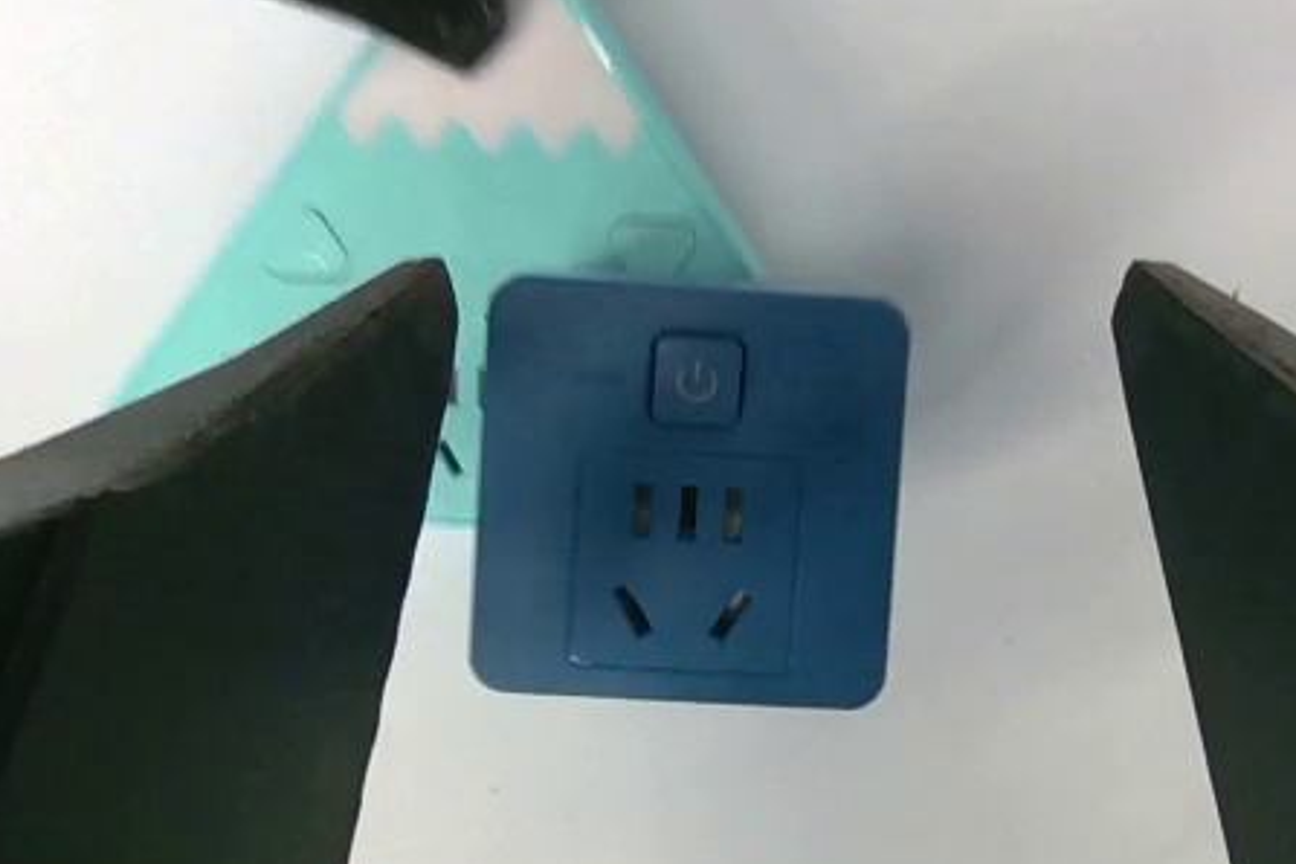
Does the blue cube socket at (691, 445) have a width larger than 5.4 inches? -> Nope.
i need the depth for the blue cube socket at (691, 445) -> 6.9 inches.
